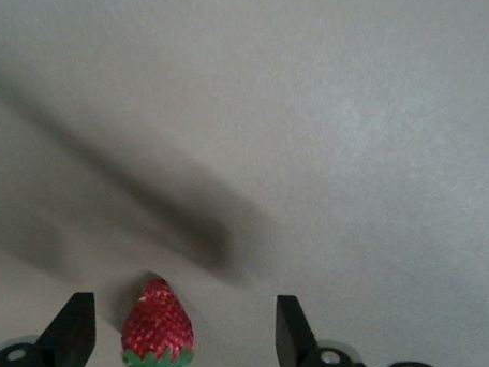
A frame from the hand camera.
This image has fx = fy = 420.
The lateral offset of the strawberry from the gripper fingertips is 1 centimeter left.
